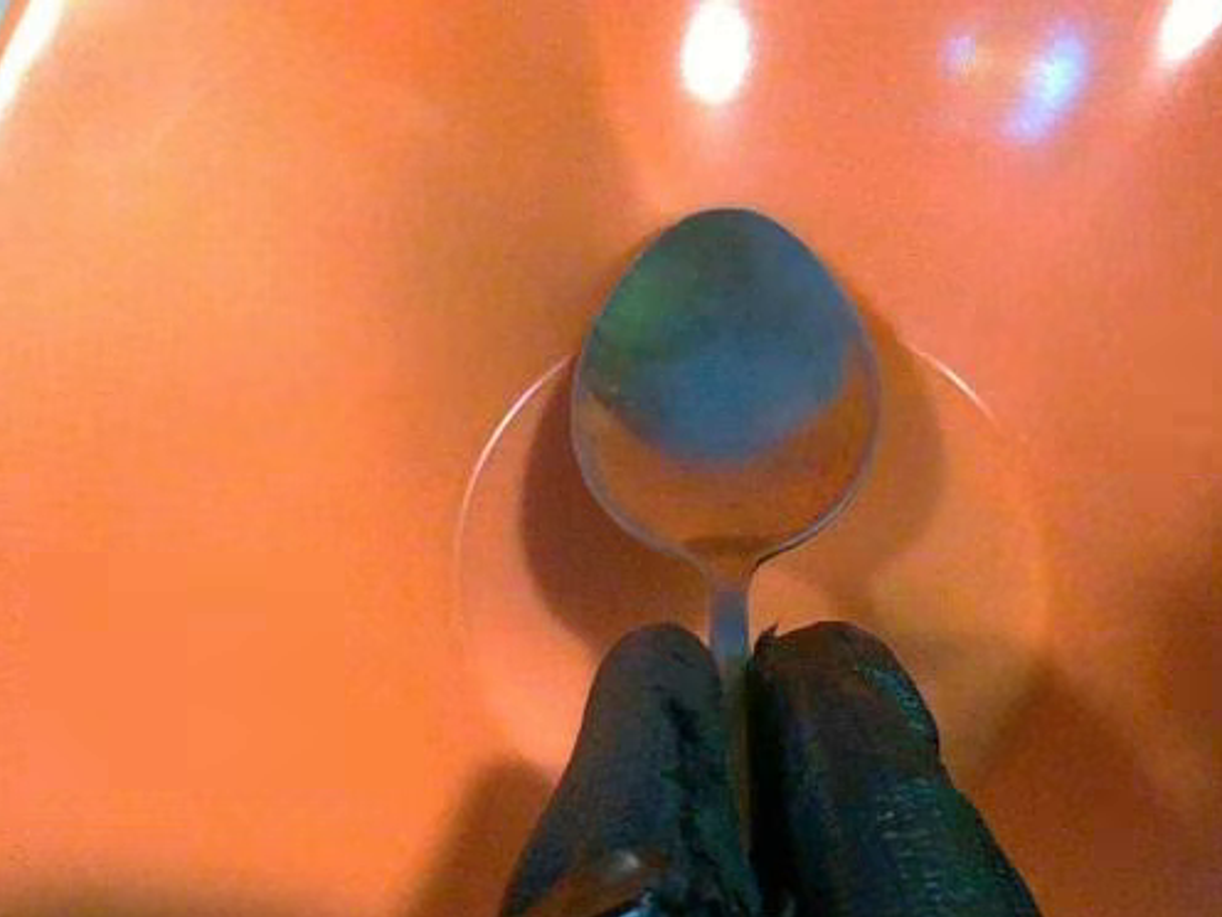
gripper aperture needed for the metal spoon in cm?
4 cm
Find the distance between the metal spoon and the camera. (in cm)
13 cm
